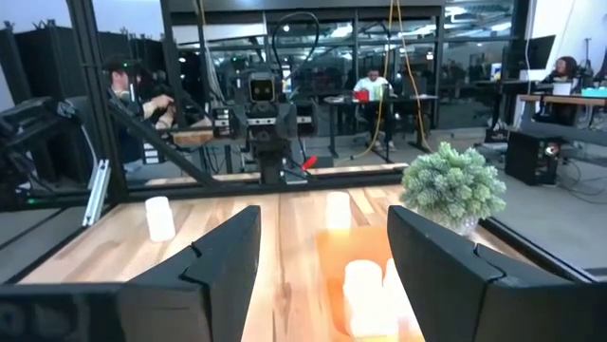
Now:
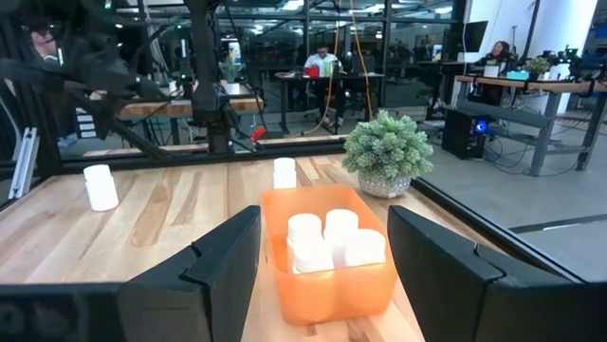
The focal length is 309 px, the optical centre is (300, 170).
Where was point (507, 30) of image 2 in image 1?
[579, 44]
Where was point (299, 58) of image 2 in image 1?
[348, 82]
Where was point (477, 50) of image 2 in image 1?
[543, 67]
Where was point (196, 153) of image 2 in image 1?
[249, 183]
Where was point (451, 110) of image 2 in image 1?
[515, 132]
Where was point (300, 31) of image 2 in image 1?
[348, 56]
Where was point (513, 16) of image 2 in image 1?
[586, 28]
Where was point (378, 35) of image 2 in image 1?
[429, 56]
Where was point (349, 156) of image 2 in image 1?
[407, 191]
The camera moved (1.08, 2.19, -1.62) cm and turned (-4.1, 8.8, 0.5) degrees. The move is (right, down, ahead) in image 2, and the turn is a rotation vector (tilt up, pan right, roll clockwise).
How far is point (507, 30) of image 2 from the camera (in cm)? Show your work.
In image 1: (579, 44)
Lens distortion: small
Corrected for the turn = (579, 44) rotated by (4.1, -8.8, -0.5) degrees = (508, 32)
Shift in y = 32 − 30 = 2 px, too small to triangulate
Depth ≈ 403.4 cm
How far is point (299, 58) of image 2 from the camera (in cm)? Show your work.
In image 1: (348, 82)
Lens distortion: small
Corrected for the turn = (348, 82) rotated by (4.1, -8.8, -0.5) degrees = (300, 59)
Shift in x = 300 − 299 = 1 px, too small to triangulate
Depth ≈ 406.6 cm
